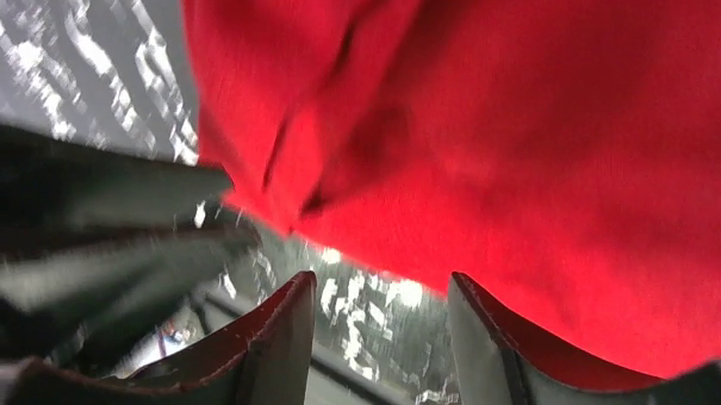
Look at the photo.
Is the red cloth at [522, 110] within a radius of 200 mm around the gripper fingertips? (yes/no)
yes
